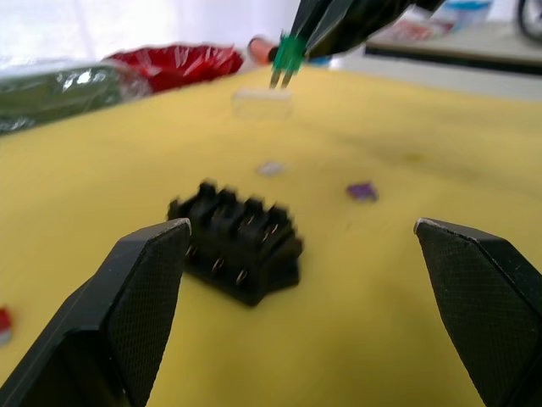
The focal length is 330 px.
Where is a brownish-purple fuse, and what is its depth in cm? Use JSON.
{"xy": [361, 191], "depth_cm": 24.5}
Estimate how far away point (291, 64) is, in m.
0.139
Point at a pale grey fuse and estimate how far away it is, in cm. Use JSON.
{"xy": [271, 169], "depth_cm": 28.0}
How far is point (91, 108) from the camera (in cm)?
43.0
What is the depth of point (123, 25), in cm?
75.3
